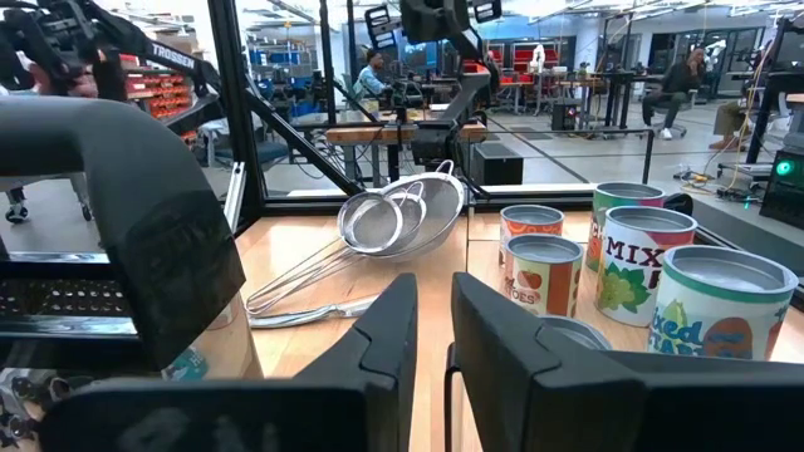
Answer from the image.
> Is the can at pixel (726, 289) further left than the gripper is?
No.
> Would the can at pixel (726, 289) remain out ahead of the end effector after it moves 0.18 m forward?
No.
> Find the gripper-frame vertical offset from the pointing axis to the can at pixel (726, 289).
0.054 m down.
